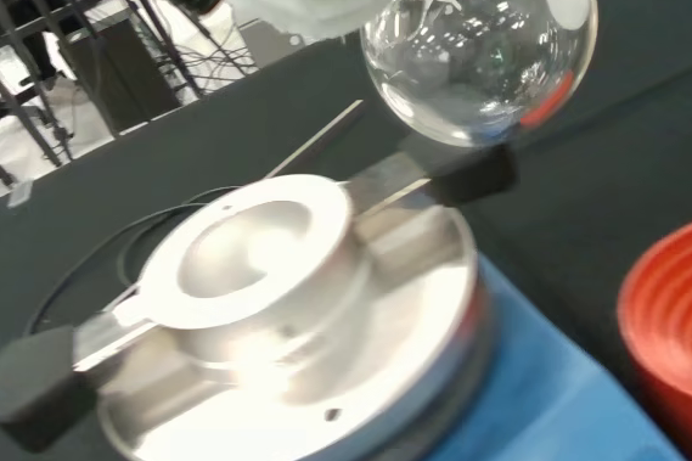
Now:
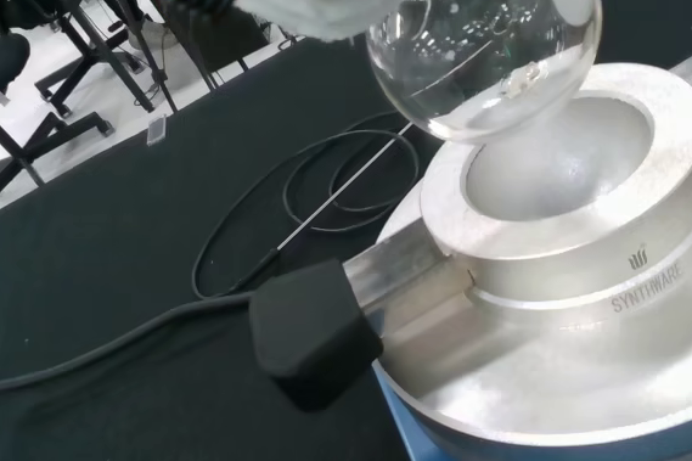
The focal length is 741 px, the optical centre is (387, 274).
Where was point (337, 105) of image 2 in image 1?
[185, 177]
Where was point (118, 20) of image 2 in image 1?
[29, 75]
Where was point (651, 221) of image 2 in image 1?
[293, 301]
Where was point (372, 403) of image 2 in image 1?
hidden
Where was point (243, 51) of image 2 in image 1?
[154, 111]
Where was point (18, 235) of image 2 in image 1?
out of view
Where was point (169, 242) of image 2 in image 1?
[10, 302]
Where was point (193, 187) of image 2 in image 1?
[42, 250]
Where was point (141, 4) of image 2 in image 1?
[54, 61]
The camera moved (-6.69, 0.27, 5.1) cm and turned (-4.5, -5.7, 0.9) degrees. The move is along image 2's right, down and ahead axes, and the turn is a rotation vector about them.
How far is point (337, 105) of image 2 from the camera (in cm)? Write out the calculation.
Match in image 1: (185, 177)
Lens distortion: small
Corrected for the turn = (185, 177) rotated by (4.5, 5.7, -0.9) degrees = (258, 122)
Parallax in x = 258 - 337 = -79 px
Pixels from centre = 258 - 387 = -129 px
Depth = (focal length * move right - pixels from centre * move ahead) / parallax = (741 * (-6.69) - (-129) * 5.1) / (-79) = (-4957.29 - (-657.9)) / (-79) = -4299.39 / (-79) = 54.4 cm
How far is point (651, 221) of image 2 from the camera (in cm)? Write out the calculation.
Match in image 1: (293, 301)
Lens distortion: small
Corrected for the turn = (293, 301) rotated by (4.5, 5.7, -0.9) degrees = (367, 244)
Parallax in x = 367 - 651 = -284 px
Pixels from centre = 367 - 387 = -20 px
Depth = (focal length * move right - pixels from centre * move ahead) / parallax = (741 * (-6.69) - (-20) * 5.1) / (-284) = (-4957.29 - (-102)) / (-284) = -4855.29 / (-284) = 17.1 cm
